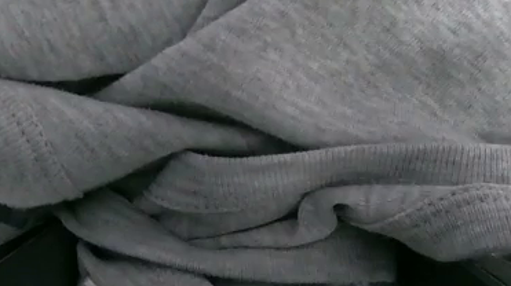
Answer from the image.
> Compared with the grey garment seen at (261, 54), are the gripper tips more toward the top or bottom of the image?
bottom
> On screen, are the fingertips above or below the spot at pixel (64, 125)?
below
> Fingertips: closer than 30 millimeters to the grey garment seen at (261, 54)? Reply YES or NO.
NO
